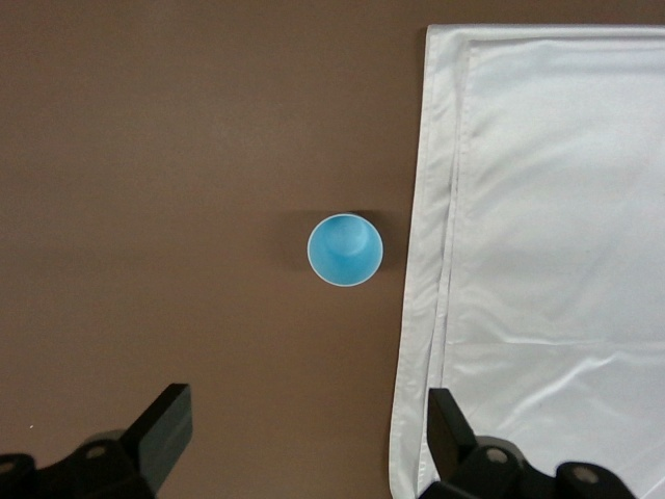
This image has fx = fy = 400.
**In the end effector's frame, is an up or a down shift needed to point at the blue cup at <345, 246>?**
up

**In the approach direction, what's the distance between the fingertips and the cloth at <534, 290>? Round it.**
33 centimetres

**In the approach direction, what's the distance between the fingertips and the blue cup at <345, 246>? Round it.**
33 centimetres

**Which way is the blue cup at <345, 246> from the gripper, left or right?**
right

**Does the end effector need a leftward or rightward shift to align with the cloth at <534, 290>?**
right

